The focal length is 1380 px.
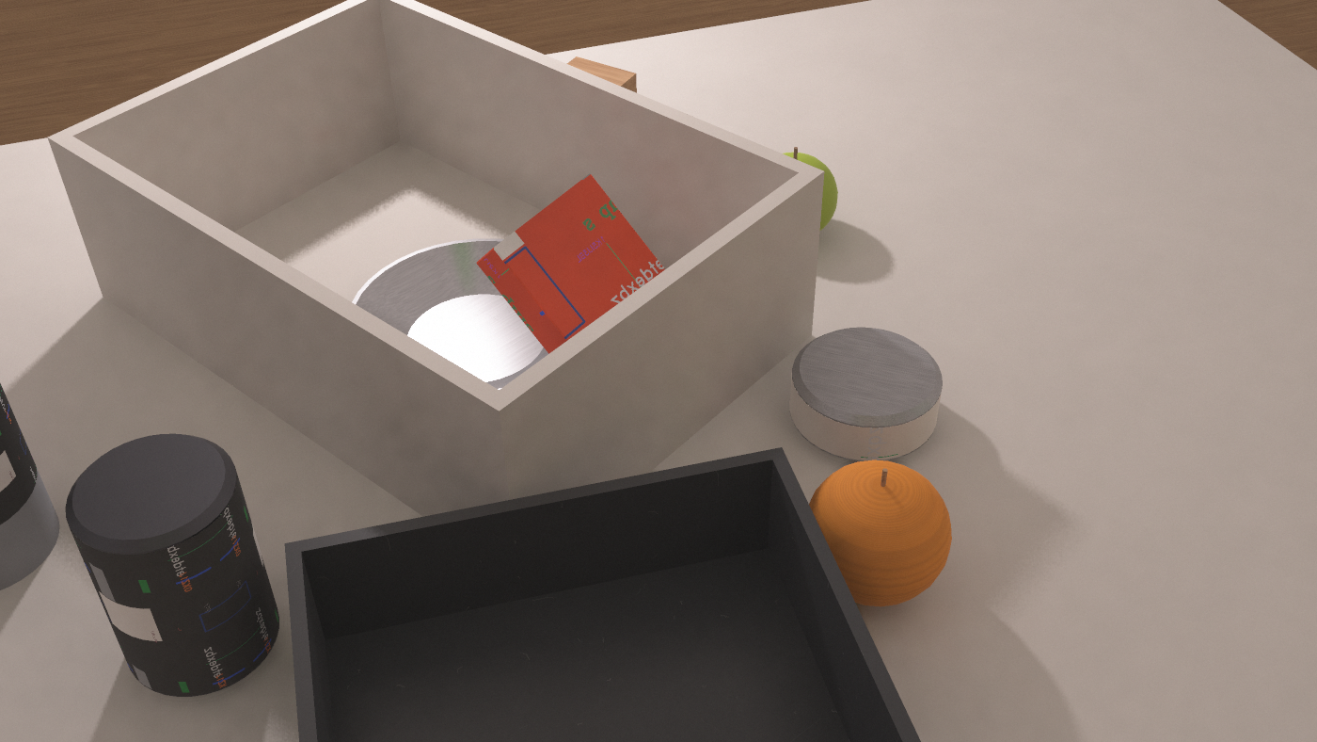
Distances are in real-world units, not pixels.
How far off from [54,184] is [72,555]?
14.98 inches

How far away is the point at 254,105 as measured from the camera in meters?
0.918

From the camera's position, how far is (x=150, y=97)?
0.857 m

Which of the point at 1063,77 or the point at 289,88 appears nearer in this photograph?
the point at 289,88

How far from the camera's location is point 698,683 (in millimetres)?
661

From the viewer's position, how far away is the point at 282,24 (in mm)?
2775

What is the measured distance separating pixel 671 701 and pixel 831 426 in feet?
0.622

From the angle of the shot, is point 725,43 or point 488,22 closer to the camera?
point 725,43

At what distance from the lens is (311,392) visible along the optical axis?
761 mm

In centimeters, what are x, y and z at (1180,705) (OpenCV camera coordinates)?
(24.6, 15.8, 65.1)

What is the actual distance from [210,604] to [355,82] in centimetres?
46.9

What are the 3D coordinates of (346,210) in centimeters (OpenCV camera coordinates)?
(-21.9, -11.2, 96.8)

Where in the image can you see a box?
(570, 264)

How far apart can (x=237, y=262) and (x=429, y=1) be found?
2.233 metres

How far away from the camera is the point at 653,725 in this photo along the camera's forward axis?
64.3cm

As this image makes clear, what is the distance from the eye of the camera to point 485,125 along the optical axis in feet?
3.137

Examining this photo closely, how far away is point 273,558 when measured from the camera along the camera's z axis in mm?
728

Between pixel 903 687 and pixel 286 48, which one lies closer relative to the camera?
pixel 903 687
